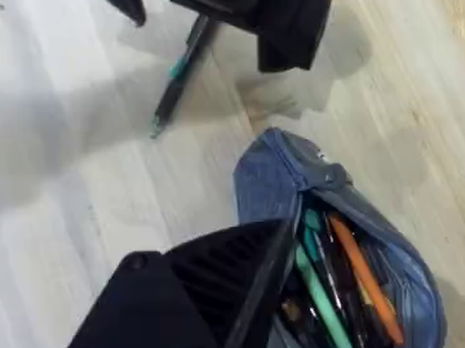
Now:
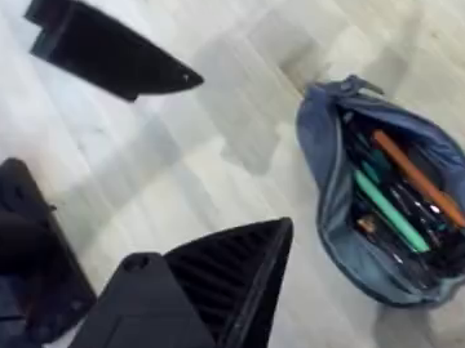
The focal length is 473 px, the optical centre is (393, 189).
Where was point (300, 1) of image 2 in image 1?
hidden
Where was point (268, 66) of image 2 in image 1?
[221, 75]
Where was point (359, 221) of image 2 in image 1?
[283, 301]
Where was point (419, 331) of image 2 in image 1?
out of view
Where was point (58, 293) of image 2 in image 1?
out of view
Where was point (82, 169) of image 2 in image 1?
out of view
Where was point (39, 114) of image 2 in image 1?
out of view
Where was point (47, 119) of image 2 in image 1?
out of view
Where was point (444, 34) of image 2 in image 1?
[426, 117]
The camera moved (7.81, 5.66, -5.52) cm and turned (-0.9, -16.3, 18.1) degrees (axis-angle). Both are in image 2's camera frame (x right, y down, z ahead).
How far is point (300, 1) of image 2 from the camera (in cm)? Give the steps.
In image 1: hidden, so can't triangulate
Depth by eye ≈ 51.7 cm
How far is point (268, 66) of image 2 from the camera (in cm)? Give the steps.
In image 1: (221, 75)
Lens distortion: small
With the camera's turn undone = (221, 75) rotated by (0.9, 16.3, -18.1) degrees = (335, 110)
Parallax in x = 335 − 268 = 67 px
Pixels from centre = 335 − 393 = -58 px
Depth = (focal length × move right − pixels from centre × move ahead) / parallax = (473 × 7.81 − (-58) × (-5.52)) / 67 = (3694.13 − 320.16) / 67 = 3373.97 / 67 = 50.4 cm
